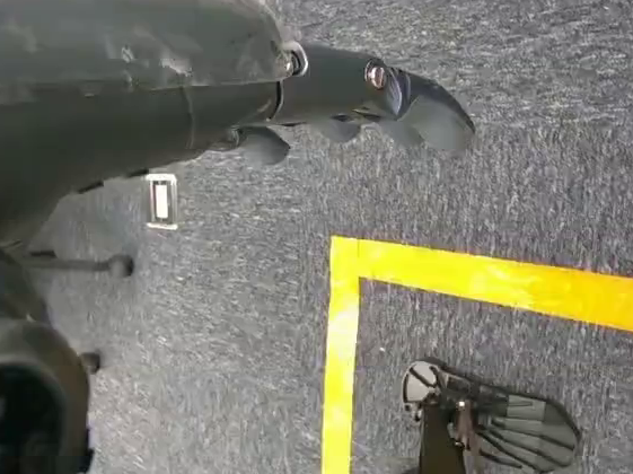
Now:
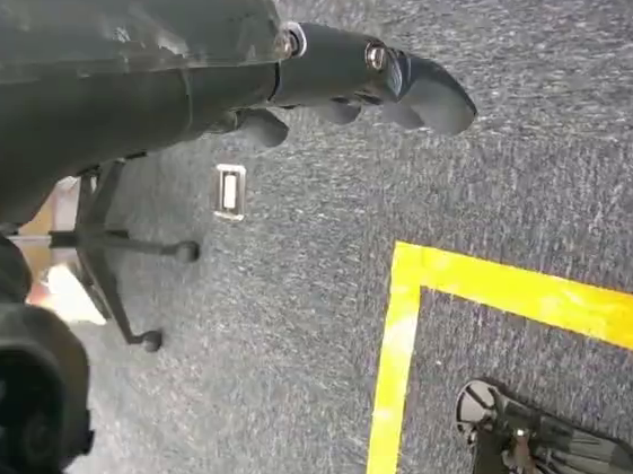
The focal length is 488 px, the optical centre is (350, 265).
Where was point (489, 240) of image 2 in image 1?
[419, 228]
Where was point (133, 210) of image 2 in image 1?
[58, 229]
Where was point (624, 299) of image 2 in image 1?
[542, 270]
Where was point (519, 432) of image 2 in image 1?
[461, 404]
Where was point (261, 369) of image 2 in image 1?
[208, 378]
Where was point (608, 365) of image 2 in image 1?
[534, 331]
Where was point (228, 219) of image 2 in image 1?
[162, 230]
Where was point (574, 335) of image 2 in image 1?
[503, 308]
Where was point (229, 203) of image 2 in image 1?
[162, 213]
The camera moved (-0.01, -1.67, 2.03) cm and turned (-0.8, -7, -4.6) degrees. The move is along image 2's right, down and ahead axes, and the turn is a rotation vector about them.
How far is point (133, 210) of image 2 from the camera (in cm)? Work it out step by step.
Match in image 1: (58, 229)
Lens distortion: small
With the camera's turn undone = (58, 229) rotated by (0.8, 7, 4.6) degrees = (137, 205)
Parallax in y = 205 − 210 = -5 px, too small to triangulate
Estimated depth ≈ 123.0 cm
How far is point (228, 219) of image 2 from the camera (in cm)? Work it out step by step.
Match in image 1: (162, 230)
Lens distortion: small
With the camera's turn undone = (162, 230) rotated by (0.8, 7, 4.6) degrees = (231, 213)
Parallax in y = 213 − 219 = -6 px, too small to triangulate
Estimated depth ≈ 95.1 cm
